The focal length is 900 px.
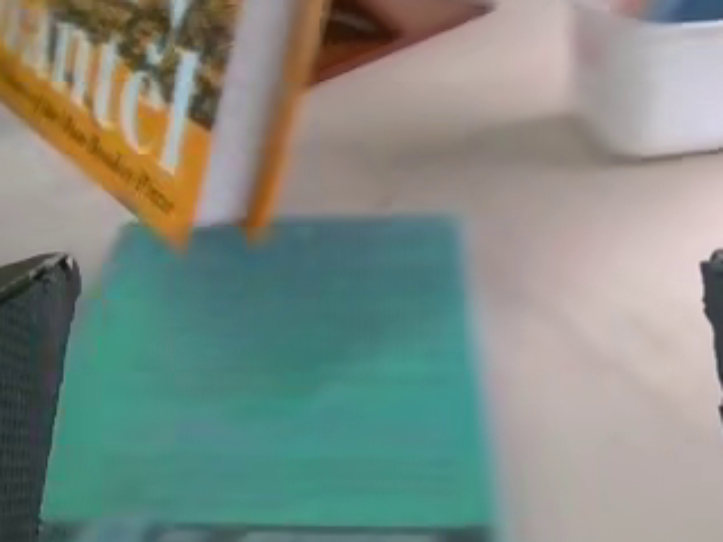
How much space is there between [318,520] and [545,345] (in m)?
0.139

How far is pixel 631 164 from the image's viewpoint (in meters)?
0.501

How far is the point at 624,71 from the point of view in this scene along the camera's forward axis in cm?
48.1

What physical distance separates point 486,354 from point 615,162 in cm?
18.3

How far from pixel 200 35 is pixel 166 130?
33 mm

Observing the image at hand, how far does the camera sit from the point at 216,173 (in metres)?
0.253

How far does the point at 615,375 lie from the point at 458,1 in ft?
1.523

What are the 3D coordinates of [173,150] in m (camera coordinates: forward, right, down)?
(0.259, -0.056, -0.035)

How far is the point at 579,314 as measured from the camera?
15.50 inches

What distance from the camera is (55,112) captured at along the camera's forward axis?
296 millimetres

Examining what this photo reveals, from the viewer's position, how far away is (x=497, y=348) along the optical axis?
381 mm

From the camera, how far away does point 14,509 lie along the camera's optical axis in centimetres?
8.2

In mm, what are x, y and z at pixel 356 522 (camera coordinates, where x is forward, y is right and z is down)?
(282, -2, 77)

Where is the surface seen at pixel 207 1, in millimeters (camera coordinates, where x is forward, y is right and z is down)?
(236, -42, -74)

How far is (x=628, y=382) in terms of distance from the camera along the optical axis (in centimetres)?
35.7

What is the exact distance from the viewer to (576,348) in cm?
37.7
